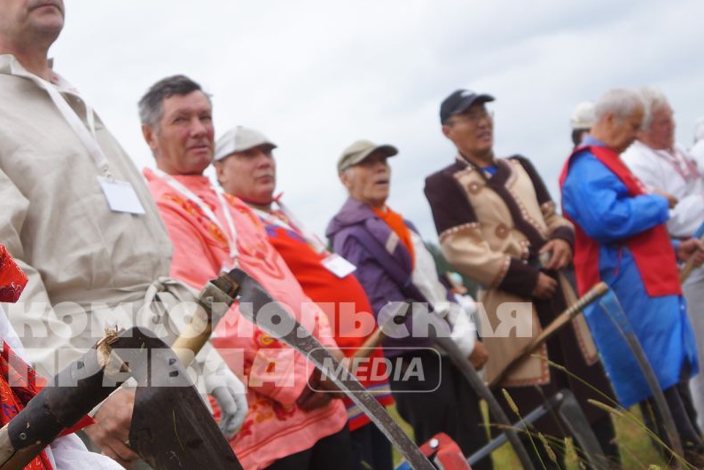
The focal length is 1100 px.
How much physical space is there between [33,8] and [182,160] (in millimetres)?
1153

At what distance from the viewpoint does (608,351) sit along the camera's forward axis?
17.9 ft

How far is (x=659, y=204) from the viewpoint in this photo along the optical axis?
544 centimetres

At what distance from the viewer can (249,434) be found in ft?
11.0

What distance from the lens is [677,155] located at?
22.4ft

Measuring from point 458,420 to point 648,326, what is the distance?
1152 mm

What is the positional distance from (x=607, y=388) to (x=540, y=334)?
762 mm

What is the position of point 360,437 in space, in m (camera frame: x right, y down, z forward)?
(0.03, 0.85, 4.62)

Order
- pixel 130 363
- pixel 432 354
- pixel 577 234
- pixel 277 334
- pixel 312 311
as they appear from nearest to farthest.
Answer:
pixel 130 363 < pixel 277 334 < pixel 312 311 < pixel 432 354 < pixel 577 234

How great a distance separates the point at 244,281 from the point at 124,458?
52cm

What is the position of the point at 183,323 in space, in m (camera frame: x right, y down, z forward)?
(-0.42, 0.22, 2.71)

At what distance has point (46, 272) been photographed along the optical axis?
2.59m

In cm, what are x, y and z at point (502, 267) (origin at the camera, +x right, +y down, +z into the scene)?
(68, 16, 520)

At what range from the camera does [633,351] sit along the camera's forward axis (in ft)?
16.8

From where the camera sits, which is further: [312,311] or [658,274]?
[658,274]

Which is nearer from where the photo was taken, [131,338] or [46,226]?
[131,338]

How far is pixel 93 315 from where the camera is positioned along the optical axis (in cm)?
258

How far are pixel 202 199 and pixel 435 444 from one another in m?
1.15

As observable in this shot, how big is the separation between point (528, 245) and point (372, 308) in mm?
936

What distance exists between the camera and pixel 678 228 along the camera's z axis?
6.55 m

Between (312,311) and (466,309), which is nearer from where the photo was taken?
(312,311)

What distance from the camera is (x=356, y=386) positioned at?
209 cm

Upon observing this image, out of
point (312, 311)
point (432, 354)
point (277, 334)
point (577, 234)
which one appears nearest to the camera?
point (277, 334)
